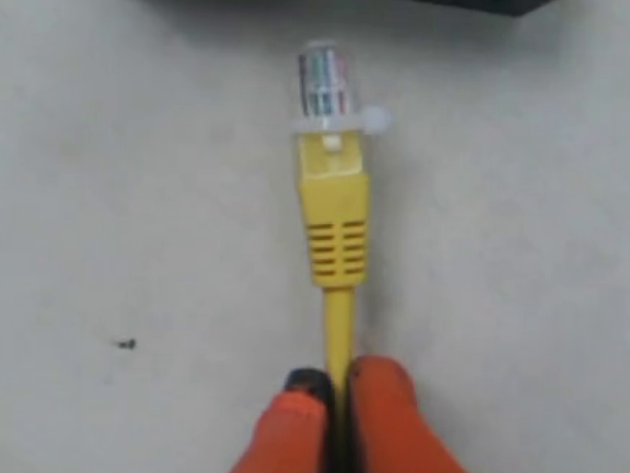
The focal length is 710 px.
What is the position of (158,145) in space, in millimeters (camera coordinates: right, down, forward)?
(-29, -17, 134)

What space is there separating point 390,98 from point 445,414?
6.5 centimetres

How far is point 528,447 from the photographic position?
0.480ft

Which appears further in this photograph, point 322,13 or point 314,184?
point 322,13

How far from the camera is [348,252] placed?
0.375 feet

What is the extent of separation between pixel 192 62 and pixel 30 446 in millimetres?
79

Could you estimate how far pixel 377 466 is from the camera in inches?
3.30

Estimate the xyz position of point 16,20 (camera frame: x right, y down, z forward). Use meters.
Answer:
(-0.054, -0.039, 0.130)

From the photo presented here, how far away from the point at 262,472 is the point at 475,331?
7.0 centimetres

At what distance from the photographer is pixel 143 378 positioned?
138mm

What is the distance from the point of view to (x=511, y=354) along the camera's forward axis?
5.67 inches

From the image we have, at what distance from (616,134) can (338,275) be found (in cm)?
6.8

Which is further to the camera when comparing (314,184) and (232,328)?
(232,328)

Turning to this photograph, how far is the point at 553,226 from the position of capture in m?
0.142

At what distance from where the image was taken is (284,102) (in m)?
0.135

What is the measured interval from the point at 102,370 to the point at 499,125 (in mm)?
90

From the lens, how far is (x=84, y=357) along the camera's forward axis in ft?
0.447

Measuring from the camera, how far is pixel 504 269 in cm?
14.2

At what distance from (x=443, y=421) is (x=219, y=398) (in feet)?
0.149

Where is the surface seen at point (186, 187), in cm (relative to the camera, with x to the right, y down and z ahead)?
(-2.4, -0.9, 13.5)

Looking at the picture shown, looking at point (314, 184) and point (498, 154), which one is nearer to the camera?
point (314, 184)
